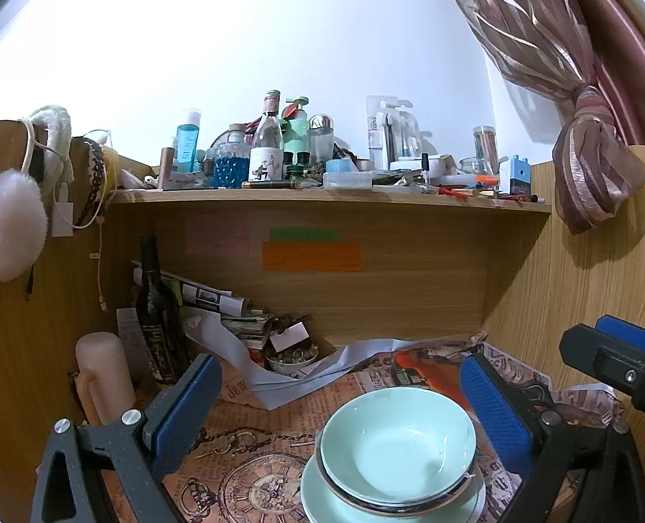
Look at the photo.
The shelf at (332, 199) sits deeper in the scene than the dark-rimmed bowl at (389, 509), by 8.7 inches.
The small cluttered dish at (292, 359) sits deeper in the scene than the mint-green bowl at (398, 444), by 10.6 inches.
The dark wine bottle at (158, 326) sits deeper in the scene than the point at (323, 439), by 5.1 inches.
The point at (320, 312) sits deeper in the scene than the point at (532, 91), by 10.6 inches.
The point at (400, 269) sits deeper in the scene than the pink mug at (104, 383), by 12.9 inches.
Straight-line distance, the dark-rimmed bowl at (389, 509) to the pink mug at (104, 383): 14.9 inches.
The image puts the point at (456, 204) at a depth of 15.2 inches.
